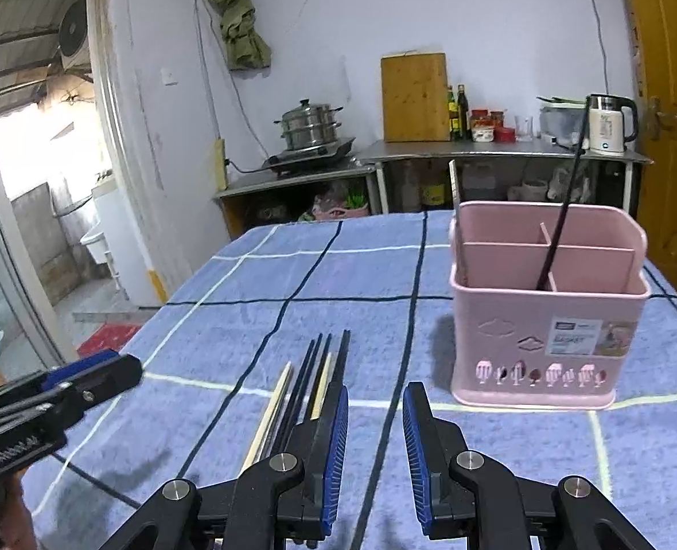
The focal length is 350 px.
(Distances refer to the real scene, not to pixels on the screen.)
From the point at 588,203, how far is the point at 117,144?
205.2cm

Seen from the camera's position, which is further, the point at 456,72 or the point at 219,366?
the point at 456,72

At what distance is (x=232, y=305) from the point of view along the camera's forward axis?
490 mm

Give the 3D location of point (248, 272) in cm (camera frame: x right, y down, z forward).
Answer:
(-15.1, -0.6, 58.2)

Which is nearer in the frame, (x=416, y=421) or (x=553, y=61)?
(x=416, y=421)

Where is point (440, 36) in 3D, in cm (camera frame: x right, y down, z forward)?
(43.8, -113.4, 133.1)

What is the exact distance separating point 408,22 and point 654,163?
4.136ft

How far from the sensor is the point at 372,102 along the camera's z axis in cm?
158.7

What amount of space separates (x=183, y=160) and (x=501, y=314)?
1433 mm

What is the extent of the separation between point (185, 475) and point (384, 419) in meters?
0.18

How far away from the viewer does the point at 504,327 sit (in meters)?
0.22

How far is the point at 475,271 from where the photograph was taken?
255mm

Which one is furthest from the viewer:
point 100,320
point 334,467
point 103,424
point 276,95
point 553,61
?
point 100,320

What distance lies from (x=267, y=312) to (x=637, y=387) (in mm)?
427

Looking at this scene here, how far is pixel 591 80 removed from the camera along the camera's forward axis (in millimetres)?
1164

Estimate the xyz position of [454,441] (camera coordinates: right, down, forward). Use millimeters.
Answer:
(31, 45, 84)

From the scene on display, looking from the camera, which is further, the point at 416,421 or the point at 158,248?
the point at 158,248

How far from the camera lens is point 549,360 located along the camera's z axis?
21.8 centimetres

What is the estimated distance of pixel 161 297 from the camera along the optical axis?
1.51 meters

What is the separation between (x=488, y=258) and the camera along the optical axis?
0.25 m

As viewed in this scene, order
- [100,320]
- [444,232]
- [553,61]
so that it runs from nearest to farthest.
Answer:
[444,232]
[553,61]
[100,320]

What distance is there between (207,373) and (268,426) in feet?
0.39

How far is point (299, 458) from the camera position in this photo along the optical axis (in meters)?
0.08
